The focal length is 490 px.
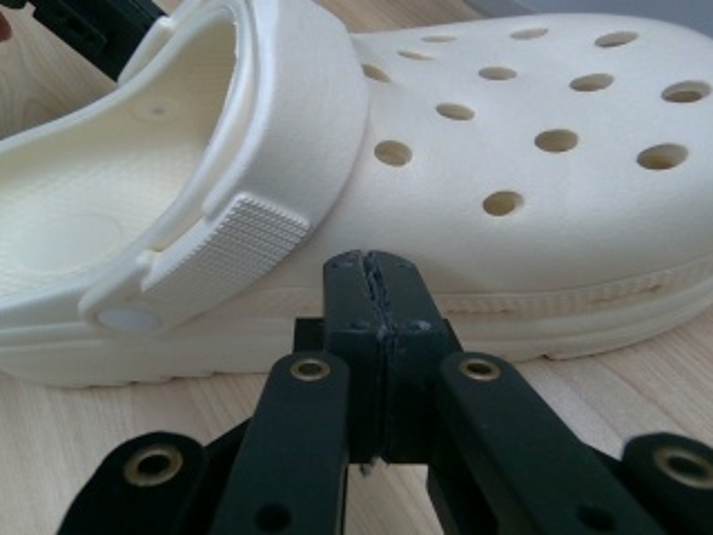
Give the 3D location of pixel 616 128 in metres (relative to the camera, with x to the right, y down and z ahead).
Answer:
(0.060, -0.032, 0.115)

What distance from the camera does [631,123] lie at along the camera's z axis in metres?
0.12

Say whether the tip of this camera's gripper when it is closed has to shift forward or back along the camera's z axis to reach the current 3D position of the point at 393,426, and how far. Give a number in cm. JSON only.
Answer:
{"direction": "back", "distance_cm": 3.5}

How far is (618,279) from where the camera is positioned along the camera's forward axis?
12.0cm

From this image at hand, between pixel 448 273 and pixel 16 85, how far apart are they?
11.24 inches

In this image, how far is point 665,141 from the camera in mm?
111

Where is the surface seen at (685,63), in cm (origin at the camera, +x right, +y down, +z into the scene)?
(7.9, -4.9, 12.1)

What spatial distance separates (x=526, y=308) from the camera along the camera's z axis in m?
0.13

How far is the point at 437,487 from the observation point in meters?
0.08

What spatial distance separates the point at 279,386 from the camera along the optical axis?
0.07 m

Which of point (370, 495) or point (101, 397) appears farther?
point (101, 397)

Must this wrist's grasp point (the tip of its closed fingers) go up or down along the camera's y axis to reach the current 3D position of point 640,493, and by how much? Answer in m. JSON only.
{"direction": "down", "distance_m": 0.019}

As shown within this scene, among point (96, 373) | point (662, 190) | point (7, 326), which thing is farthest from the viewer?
point (96, 373)

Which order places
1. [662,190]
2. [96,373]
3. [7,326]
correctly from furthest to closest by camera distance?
[96,373], [7,326], [662,190]

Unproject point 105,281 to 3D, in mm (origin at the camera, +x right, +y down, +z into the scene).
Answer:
(-63, 4, 117)

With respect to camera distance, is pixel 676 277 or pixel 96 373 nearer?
pixel 676 277

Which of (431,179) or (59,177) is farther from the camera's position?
(59,177)

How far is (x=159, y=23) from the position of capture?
14.6 cm

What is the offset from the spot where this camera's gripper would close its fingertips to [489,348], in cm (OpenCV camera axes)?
(3.3, 1.5, 1.8)

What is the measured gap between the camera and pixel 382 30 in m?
0.24

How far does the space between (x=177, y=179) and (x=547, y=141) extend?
0.12 m

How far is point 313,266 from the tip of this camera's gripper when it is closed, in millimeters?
19

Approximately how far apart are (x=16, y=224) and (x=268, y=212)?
0.377ft

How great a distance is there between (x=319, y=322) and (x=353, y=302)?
0.01 metres

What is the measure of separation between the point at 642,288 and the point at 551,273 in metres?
0.03

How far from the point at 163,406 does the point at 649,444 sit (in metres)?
0.15

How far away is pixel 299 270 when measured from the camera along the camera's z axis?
4.01 inches
